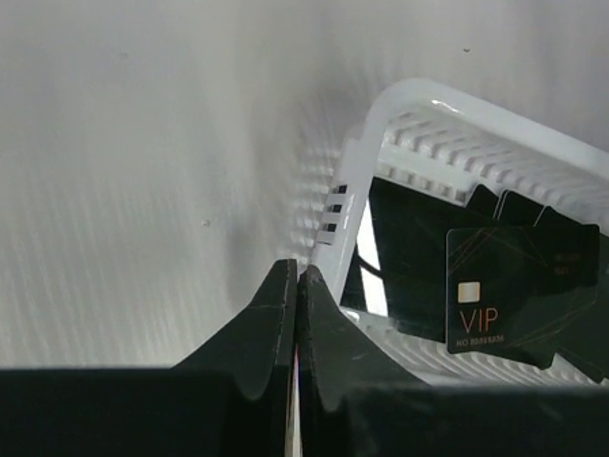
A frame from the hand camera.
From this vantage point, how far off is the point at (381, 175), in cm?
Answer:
22.1
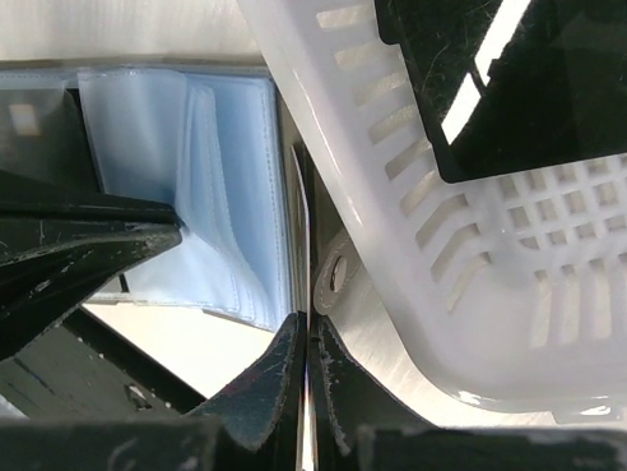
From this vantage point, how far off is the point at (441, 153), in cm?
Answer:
13.3
